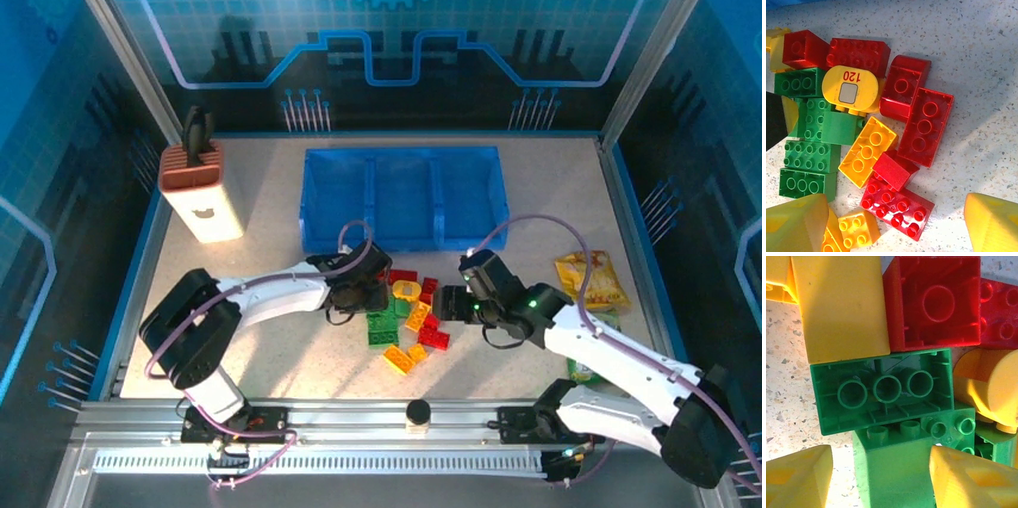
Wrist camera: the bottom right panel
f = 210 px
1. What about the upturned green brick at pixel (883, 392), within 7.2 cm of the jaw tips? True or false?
True
